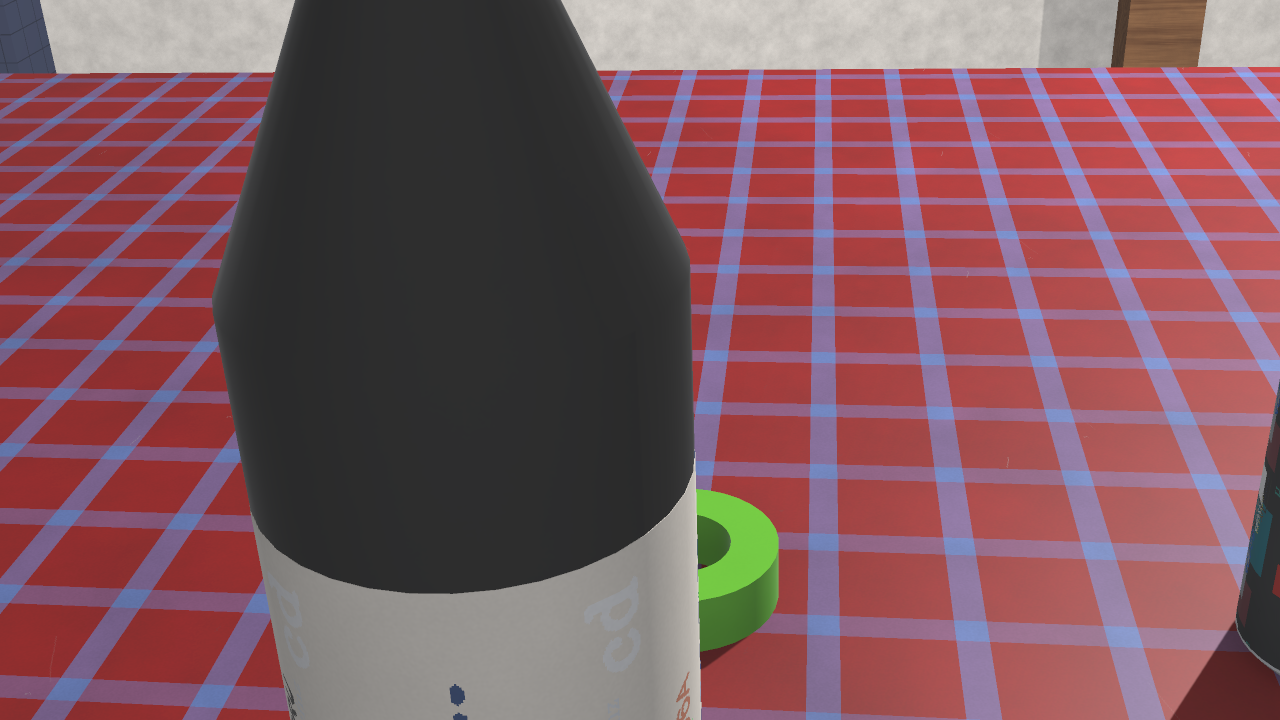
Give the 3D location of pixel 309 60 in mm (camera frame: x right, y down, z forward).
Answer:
(-46, -42, 202)

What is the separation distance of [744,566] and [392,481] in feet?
0.814

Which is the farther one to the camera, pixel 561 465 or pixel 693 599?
pixel 693 599

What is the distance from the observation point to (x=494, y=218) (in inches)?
7.86

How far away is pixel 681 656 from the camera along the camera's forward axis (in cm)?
25.0

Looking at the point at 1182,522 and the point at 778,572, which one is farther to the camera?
the point at 1182,522

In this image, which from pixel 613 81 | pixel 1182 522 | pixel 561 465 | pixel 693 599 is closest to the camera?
pixel 561 465

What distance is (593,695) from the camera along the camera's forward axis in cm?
23.3

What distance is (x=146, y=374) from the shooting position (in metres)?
0.613

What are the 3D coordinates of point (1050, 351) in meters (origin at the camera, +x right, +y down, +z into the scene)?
(0.170, -0.004, 0.600)

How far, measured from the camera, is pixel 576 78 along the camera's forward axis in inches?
8.27

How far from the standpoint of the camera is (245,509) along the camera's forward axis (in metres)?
0.516

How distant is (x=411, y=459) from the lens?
206 mm

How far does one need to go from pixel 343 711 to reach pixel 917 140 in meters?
0.665

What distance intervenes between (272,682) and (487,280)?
0.886 feet

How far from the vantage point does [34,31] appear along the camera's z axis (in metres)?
2.264

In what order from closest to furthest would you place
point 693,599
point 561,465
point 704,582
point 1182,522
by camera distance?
1. point 561,465
2. point 693,599
3. point 704,582
4. point 1182,522

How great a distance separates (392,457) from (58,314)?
1.708 feet

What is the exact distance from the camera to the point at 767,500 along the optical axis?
50.9 cm

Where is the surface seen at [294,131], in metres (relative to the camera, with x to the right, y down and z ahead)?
(-0.049, -0.032, 0.204)

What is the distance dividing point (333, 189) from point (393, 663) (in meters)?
0.074

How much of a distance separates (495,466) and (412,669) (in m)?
0.039
